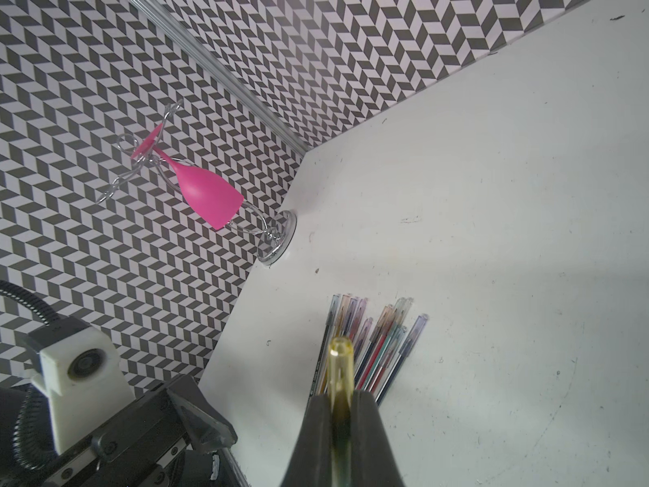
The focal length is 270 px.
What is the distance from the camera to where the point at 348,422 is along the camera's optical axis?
0.255 ft

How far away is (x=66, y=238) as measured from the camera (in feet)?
1.82

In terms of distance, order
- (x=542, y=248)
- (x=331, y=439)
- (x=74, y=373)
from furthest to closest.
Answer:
(x=542, y=248) → (x=74, y=373) → (x=331, y=439)

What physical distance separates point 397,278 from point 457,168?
16.4 cm

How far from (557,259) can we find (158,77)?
814mm

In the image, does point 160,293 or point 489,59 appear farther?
point 160,293

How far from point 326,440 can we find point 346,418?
0.035 feet

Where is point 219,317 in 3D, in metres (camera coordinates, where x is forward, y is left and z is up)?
(0.732, 0.283, -0.192)

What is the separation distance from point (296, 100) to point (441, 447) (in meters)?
0.72

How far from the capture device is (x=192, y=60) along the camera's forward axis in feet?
2.28

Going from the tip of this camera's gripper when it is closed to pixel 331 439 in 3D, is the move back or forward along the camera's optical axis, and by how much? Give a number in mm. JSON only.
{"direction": "back", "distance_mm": 22}

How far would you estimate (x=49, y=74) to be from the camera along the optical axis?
0.55 metres

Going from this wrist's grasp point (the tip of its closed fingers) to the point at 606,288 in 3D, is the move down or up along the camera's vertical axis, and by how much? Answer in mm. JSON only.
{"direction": "up", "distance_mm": 23}

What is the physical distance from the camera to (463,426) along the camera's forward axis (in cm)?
22.6

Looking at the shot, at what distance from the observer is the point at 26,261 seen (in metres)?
0.52

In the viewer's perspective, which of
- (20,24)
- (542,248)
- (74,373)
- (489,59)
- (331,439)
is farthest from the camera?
(20,24)

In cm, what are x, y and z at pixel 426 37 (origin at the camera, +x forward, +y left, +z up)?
(47.6, -17.3, 32.6)

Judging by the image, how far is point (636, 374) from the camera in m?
0.17

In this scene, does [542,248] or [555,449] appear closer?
[555,449]

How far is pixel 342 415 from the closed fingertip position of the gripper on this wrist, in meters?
0.02

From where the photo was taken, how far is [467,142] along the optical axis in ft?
1.27

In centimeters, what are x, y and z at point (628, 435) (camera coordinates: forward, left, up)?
(16.3, -19.1, -11.3)

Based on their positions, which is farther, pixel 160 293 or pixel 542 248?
pixel 160 293

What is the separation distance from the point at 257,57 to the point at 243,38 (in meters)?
0.04

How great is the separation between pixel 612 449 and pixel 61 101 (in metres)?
0.90

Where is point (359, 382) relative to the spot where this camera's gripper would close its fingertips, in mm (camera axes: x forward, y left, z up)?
(223, -40, -99)

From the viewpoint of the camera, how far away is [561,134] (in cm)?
29.4
